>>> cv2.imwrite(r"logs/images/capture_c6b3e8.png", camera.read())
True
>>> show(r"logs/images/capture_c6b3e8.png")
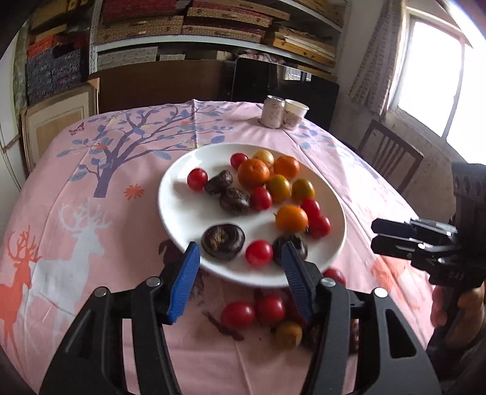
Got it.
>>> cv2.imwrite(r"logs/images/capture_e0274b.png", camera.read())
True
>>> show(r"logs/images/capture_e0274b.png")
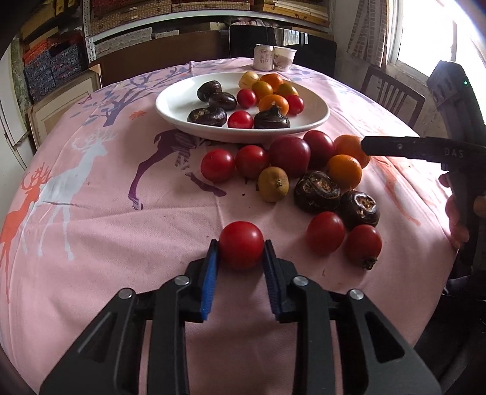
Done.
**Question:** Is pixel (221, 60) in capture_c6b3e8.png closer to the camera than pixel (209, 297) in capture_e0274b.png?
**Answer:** No

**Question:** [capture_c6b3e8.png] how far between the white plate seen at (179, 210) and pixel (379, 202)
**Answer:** Around 40.7 cm

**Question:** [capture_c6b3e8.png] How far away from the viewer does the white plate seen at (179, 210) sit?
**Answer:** Around 22.0 cm

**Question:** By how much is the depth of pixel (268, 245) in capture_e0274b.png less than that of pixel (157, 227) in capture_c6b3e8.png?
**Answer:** 10.1 cm

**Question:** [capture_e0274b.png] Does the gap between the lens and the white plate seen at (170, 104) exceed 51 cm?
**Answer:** No

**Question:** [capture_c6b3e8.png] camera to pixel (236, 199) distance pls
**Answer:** Around 22.9 cm

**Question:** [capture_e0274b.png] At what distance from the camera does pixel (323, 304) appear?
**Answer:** Around 6.1 cm

